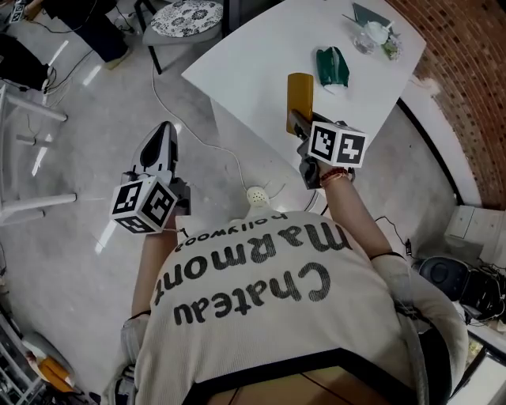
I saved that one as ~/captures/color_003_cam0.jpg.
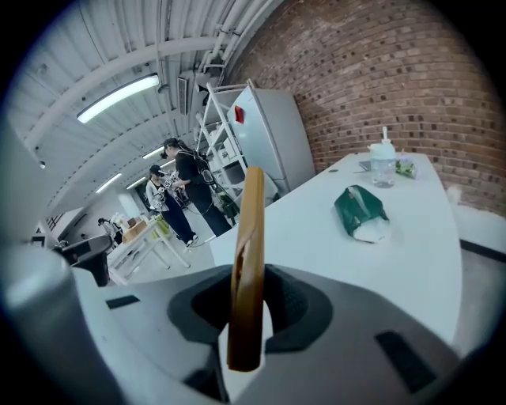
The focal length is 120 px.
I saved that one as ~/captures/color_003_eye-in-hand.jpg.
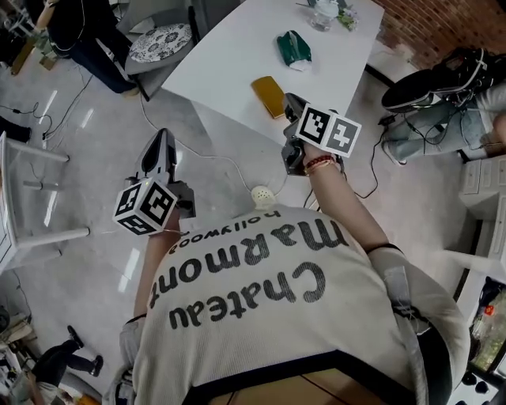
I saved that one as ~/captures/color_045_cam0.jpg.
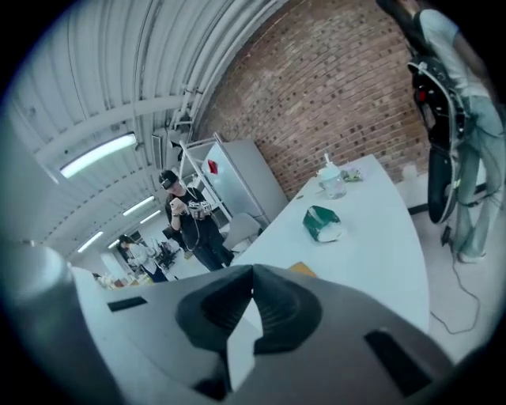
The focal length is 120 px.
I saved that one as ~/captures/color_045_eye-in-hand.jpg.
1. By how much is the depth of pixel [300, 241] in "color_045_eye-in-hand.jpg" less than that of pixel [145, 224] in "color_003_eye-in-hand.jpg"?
0.76 m
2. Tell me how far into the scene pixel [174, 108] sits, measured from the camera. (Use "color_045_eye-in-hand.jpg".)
1.41 m
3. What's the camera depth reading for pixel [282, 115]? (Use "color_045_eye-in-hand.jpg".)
1.10 m
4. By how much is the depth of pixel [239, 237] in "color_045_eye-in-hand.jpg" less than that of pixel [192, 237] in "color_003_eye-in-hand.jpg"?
0.77 m
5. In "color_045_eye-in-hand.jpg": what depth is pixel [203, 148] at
1.66 m
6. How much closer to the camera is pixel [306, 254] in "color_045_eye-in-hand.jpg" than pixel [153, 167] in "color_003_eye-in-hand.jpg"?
1.26 m
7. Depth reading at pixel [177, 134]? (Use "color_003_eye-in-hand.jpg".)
3.48 m
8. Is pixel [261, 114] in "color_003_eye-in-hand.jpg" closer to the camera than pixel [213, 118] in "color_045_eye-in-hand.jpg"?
yep
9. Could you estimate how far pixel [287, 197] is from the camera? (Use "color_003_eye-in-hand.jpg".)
0.54 m
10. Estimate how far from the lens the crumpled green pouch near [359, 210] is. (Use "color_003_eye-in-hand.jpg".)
0.19 m
